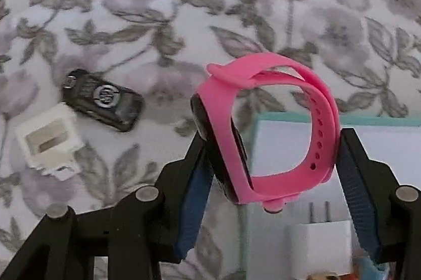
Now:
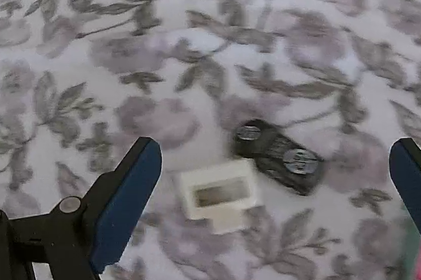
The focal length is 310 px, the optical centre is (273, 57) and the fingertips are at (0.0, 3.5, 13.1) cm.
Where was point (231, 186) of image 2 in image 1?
[54, 130]
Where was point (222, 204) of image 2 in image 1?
[52, 148]
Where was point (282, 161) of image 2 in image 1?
[92, 99]
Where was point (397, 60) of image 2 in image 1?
out of view
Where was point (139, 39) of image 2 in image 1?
out of view
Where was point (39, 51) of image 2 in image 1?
out of view
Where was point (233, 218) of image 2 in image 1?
[65, 161]
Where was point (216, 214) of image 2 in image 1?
[49, 159]
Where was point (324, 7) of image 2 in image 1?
out of view
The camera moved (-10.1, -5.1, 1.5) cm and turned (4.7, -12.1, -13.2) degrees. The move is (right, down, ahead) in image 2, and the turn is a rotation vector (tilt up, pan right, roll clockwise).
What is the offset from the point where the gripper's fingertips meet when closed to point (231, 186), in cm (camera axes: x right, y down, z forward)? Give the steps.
Match in image 1: (54, 130)
Lens distortion: too large to triangulate
Estimated depth: about 19.3 cm
Right of the camera: about -2.8 cm
Down from the camera: about 8.7 cm
From the fingertips = (right, down, depth) - fingertips = (-2.8, 8.7, 19.3) - (0.0, 3.5, 13.1) = (-2.8, 5.2, 6.2) cm
Is that point where the fingertips would close? no
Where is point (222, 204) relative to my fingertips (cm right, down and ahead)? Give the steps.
Match in image 1: (52, 148)
Lens distortion: too large to triangulate
Estimated depth: about 18.7 cm
Right of the camera: about -3.4 cm
Down from the camera: about 9.8 cm
From the fingertips = (right, down, depth) - fingertips = (-3.4, 9.8, 18.7) - (0.0, 3.5, 13.1) = (-3.4, 6.3, 5.6) cm
Is that point where the fingertips would close? no
